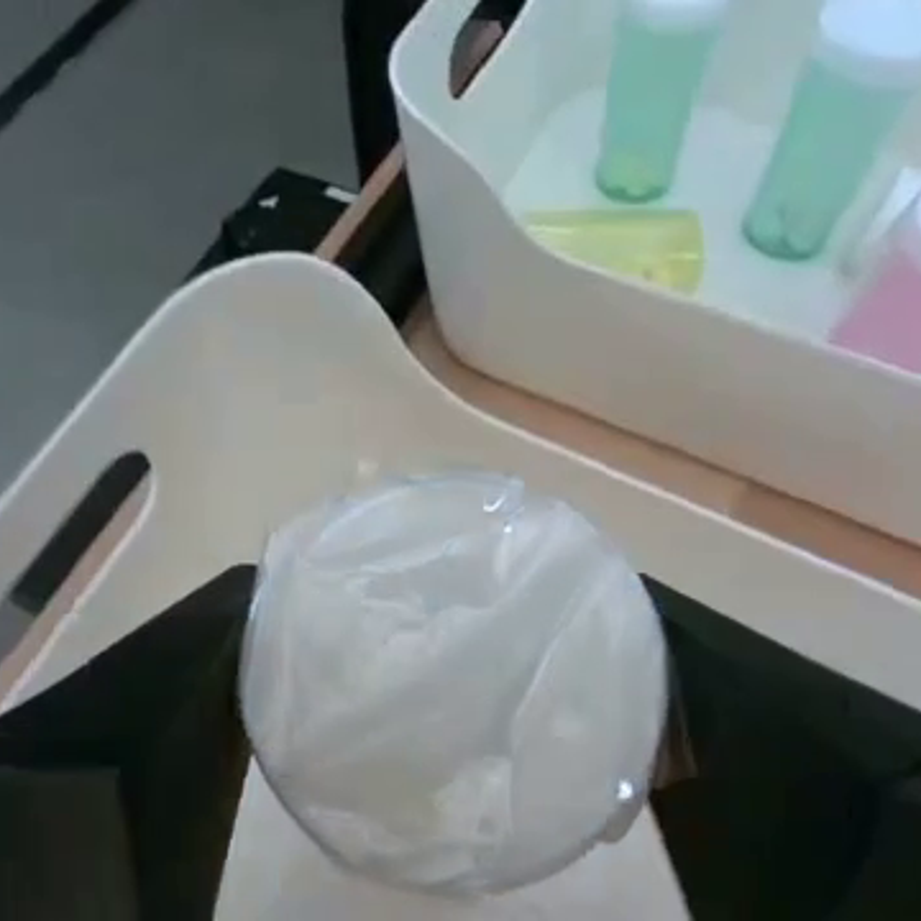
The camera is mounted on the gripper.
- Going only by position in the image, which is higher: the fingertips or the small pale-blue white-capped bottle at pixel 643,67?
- the small pale-blue white-capped bottle at pixel 643,67
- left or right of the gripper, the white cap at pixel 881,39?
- right
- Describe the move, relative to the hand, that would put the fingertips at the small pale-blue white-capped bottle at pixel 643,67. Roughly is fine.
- right 2 inches; up 3 inches; forward 6 inches
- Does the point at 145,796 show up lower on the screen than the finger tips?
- yes
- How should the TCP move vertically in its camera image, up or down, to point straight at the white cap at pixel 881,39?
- up
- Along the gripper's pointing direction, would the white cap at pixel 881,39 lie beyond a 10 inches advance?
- no
